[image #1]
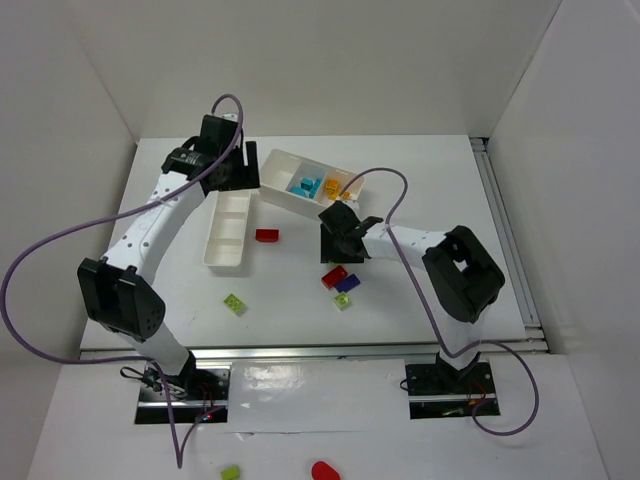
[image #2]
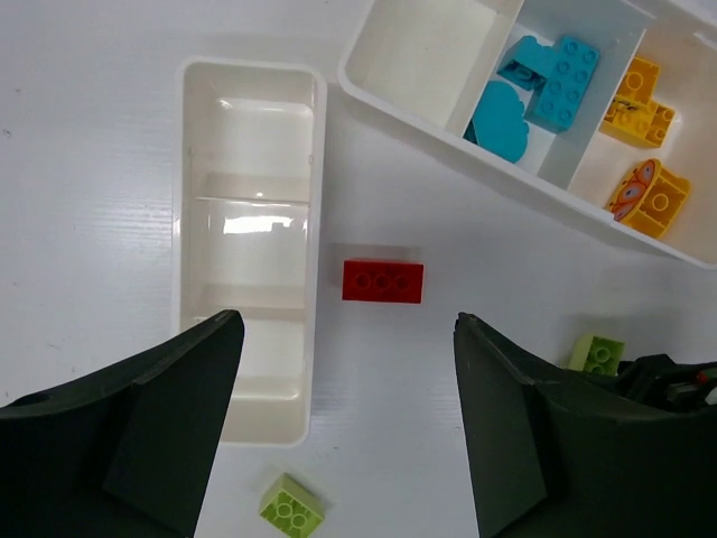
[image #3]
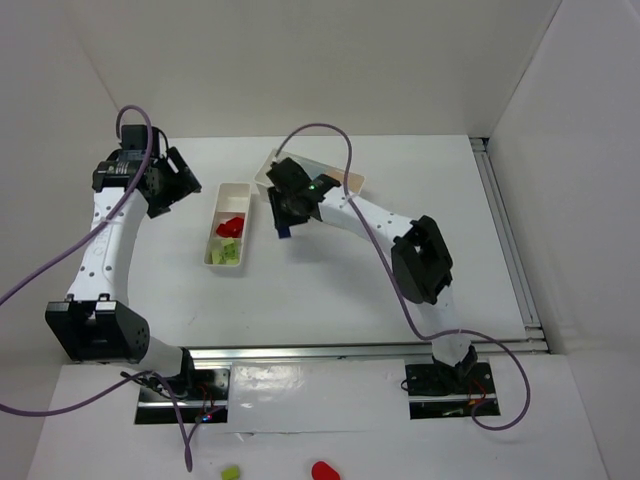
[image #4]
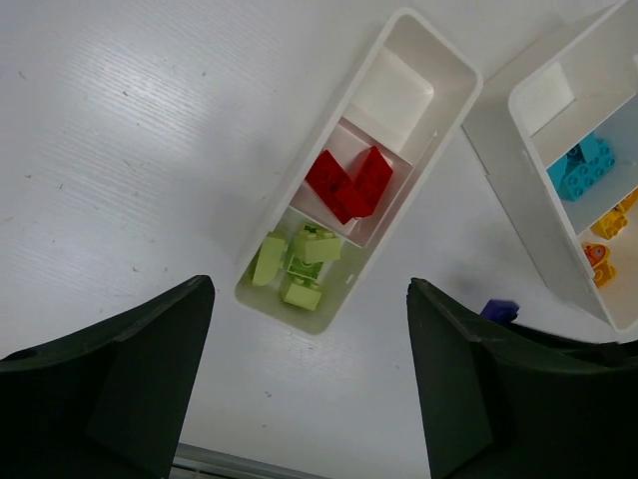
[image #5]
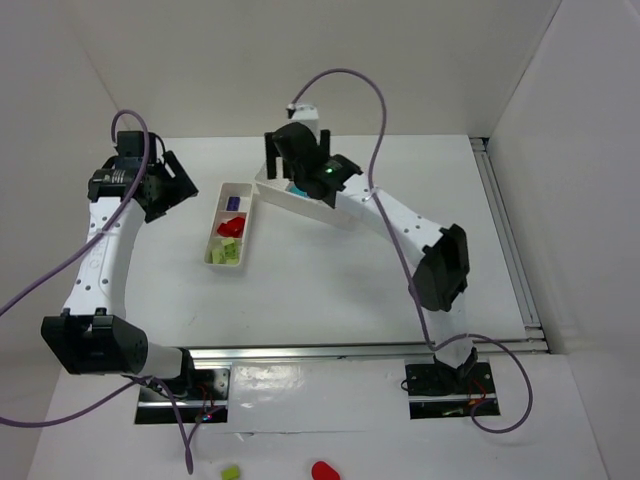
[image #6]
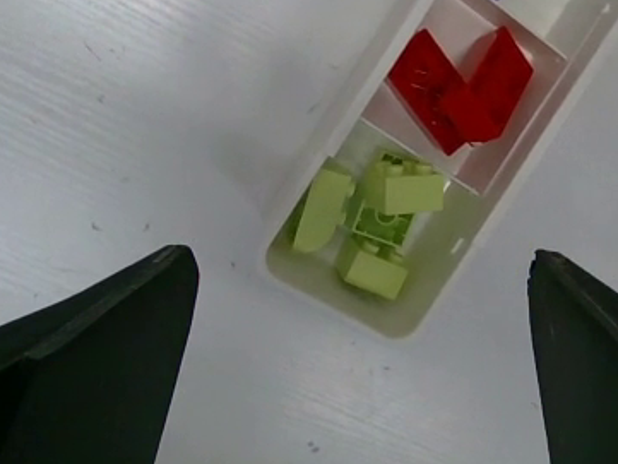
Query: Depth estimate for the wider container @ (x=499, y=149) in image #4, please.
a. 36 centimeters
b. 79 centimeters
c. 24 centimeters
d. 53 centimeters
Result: a. 36 centimeters
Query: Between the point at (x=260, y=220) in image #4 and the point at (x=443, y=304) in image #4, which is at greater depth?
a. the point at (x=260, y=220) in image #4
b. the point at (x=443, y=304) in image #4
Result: a. the point at (x=260, y=220) in image #4
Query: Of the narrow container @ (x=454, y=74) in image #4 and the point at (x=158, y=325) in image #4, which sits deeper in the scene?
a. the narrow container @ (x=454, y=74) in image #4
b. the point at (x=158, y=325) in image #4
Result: a. the narrow container @ (x=454, y=74) in image #4
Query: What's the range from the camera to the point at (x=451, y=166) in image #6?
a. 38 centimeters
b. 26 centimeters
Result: a. 38 centimeters
